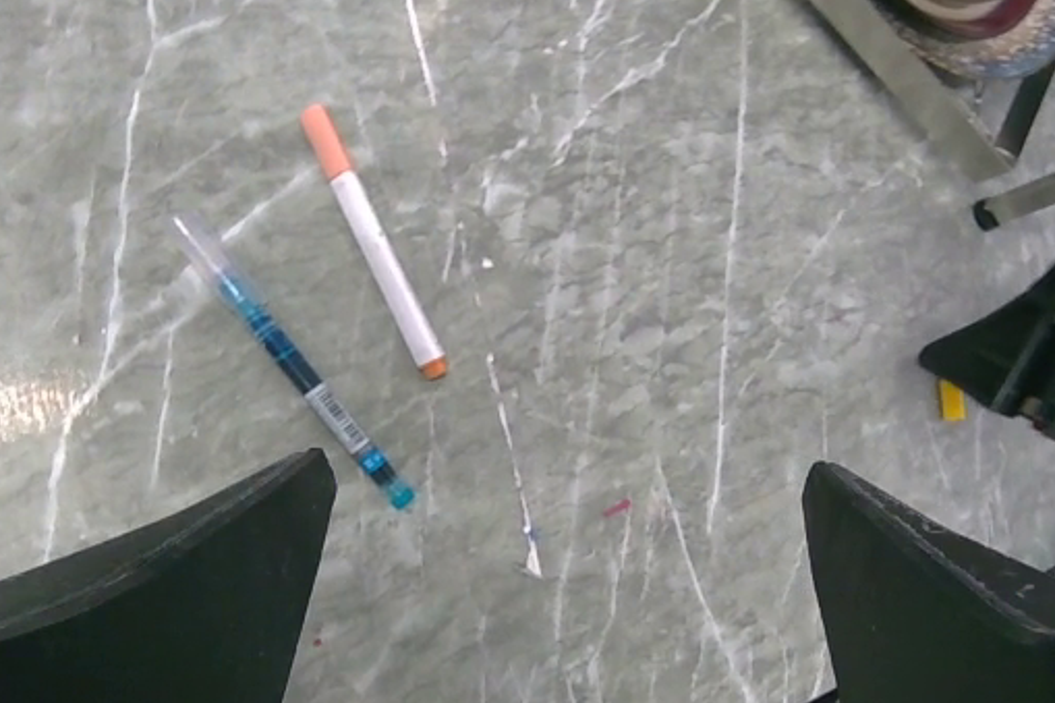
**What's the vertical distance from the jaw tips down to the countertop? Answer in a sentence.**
I'd estimate 0.205m.

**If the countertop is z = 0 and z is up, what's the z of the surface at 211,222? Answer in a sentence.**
Its height is 0.000m.

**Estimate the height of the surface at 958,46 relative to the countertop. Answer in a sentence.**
Its height is 0.041m.

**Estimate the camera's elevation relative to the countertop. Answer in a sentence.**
The camera is at 0.337m.

